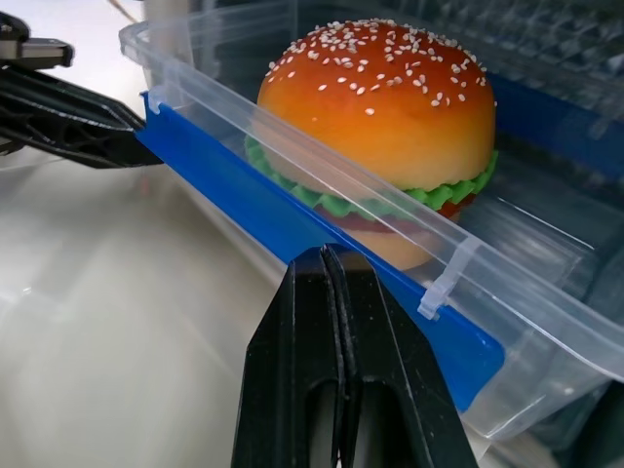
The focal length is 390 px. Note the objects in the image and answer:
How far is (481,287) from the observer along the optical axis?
0.285 feet

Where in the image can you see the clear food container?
(487, 293)

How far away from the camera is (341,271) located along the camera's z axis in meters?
0.077

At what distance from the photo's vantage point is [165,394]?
0.501ft

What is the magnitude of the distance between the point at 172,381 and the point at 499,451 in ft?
0.401

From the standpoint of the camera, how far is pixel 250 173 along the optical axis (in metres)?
0.131

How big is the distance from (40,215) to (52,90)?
0.104 meters

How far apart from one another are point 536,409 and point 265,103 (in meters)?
0.139

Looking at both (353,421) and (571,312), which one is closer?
(353,421)

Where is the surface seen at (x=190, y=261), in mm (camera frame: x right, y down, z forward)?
(-62, 16, 207)

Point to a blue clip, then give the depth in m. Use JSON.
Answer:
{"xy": [245, 209], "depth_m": 0.137}

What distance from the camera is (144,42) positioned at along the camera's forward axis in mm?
156

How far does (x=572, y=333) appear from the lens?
0.079 metres

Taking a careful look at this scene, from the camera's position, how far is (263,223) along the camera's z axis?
0.134 metres

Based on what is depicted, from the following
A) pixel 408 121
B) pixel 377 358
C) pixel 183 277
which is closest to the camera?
pixel 377 358

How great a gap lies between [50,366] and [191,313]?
59mm

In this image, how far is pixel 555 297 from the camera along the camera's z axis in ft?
0.260

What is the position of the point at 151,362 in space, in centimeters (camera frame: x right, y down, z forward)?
(-6.5, 5.5, 16.2)

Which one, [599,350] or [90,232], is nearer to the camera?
[599,350]
